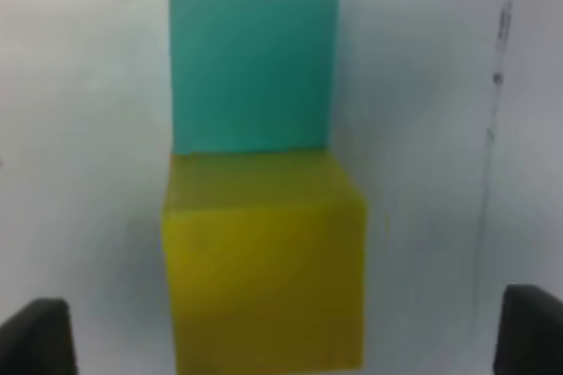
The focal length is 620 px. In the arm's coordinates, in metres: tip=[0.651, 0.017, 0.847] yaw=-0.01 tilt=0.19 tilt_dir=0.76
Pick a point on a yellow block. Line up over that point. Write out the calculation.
Yellow block: at (266, 271)
Going straight down, the gripper lands at: (260, 297)
Error right in the picture ≈ 0.001 m
Error up in the picture ≈ 0.005 m
Picture right, in the arm's axes = (cos(yaw), sin(yaw)) = (cos(-0.01), sin(-0.01)) = (1.000, -0.010)
Picture up, in the arm's axes = (-sin(yaw), cos(yaw)) = (0.010, 1.000)
Move = error right × picture right + error up × picture up = 0.001 × (1.000, -0.010) + 0.005 × (0.010, 1.000) = (0.001, 0.005) m
New position = tip + move = (0.651, 0.017) + (0.001, 0.005) = (0.652, 0.022) m
Distance to move = √(0.001² + 0.005²) = 0.005 m
Lined up before moving (within 0.02 m)? 0.005 < 0.02, so yes
